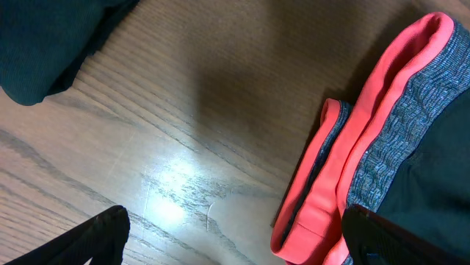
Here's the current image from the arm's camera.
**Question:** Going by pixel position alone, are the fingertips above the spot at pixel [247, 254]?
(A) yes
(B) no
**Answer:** (A) yes

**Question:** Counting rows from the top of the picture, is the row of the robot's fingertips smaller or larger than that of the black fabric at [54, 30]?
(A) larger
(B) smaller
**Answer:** (A) larger

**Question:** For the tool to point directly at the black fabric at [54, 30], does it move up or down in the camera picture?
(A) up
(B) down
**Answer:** (A) up

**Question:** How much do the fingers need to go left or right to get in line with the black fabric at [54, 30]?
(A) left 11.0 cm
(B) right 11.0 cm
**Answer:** (A) left 11.0 cm

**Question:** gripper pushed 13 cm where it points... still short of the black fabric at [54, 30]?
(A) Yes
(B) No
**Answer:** (B) No

